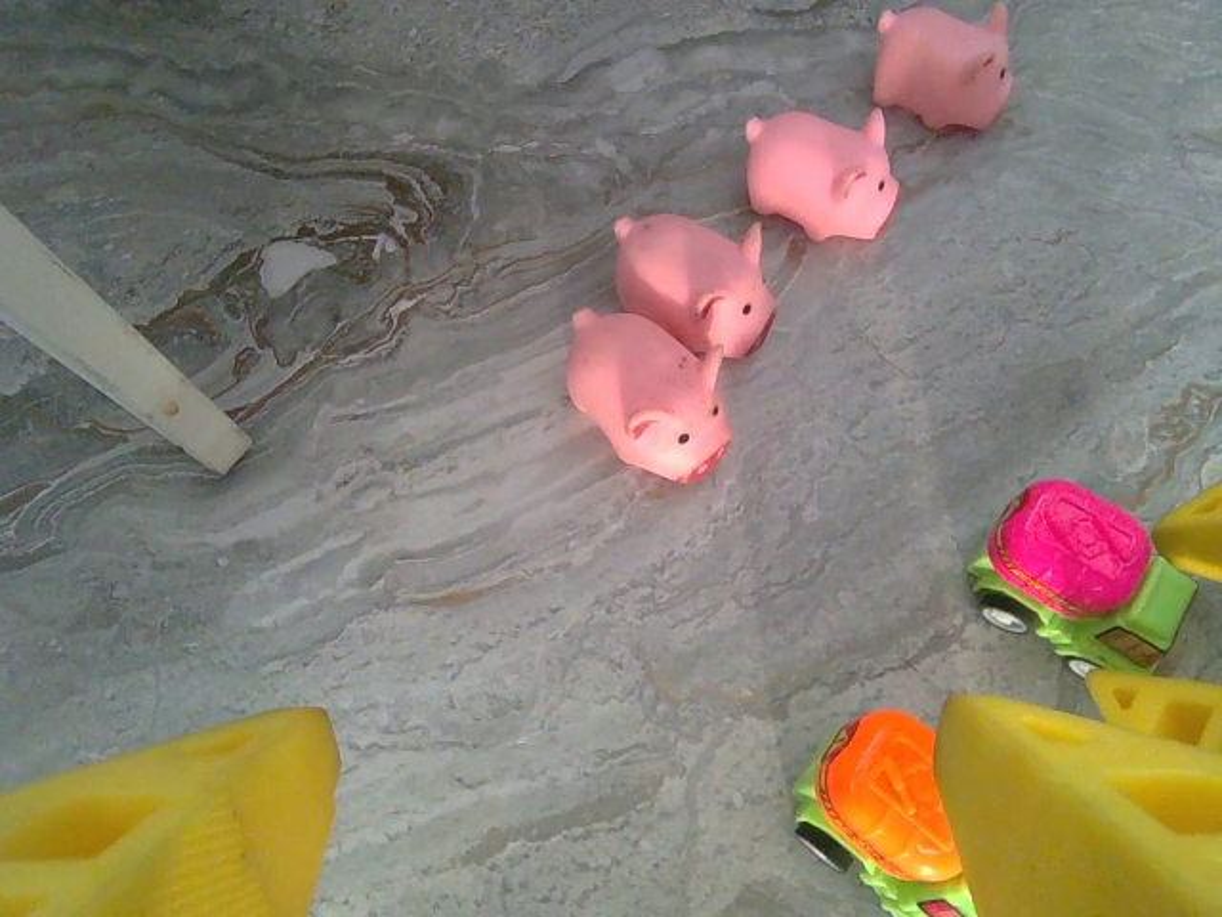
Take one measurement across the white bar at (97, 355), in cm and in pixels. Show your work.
Actual size ~ 1.4 cm
Endpoints: (80, 375), (128, 323)
Size in pixels = sqrt((128 - 80)**2 + (375 - 323)**2) = 71 px
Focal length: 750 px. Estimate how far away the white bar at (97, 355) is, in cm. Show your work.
Depth = focal length * actual size / size in pixels = 750 * 1.4 / 71 = 14.8 cm
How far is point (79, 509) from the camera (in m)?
0.189
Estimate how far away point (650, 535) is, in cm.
19.4
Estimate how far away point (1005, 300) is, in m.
0.228
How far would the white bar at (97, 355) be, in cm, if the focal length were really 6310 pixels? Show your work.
Depth = focal length * actual size / size in pixels = 6310 * 1.4 / 71 = 124.4 cm
